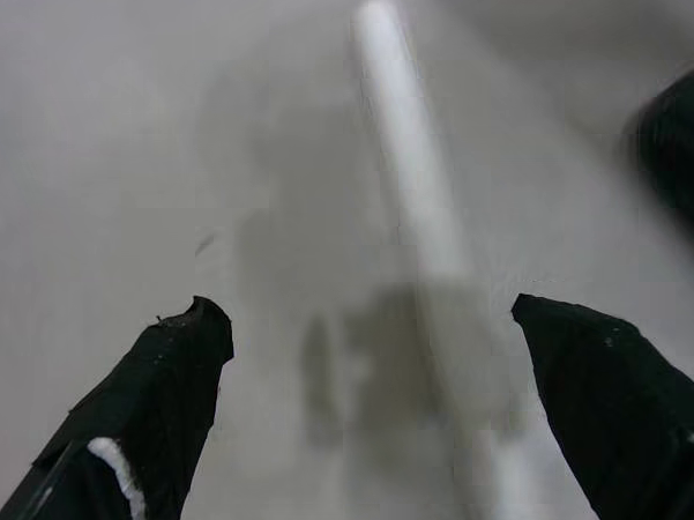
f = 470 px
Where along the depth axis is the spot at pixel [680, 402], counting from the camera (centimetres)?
6.2 cm
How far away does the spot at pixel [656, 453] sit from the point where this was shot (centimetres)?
6.3 cm
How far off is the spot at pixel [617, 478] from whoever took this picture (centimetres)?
7.0 cm
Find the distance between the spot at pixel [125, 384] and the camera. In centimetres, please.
6.7 cm
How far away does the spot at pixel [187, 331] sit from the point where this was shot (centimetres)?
8.1 cm
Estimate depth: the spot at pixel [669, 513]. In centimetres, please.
6.2 cm
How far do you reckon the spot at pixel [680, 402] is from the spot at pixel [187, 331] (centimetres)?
7.5 cm
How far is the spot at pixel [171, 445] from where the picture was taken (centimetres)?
7.2 cm
